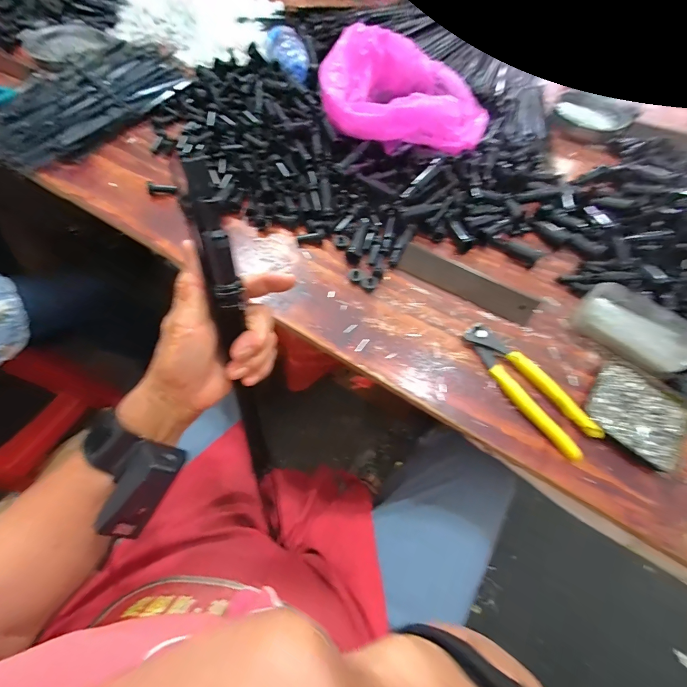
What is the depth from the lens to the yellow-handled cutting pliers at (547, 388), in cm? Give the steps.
Edges: (462, 335), (583, 456)
Physical size parallel to the image plane ≈ 19.0 cm
Apparent size = sqrt((583 - 462)^2 + (456 - 335)^2) = 171 px
Focal length ≈ 330 px
Depth = focal length * physical size / apparent size = 330 * 19.0 / 171 = 36.7 cm
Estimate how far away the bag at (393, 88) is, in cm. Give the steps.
Edges: (319, 65), (487, 125)
Physical size parallel to the image plane ≈ 25.3 cm
Apparent size = sqrt((487 - 319)^2 + (125 - 65)^2) = 178 px
Depth = focal length * physical size / apparent size = 330 * 25.3 / 178 = 46.9 cm
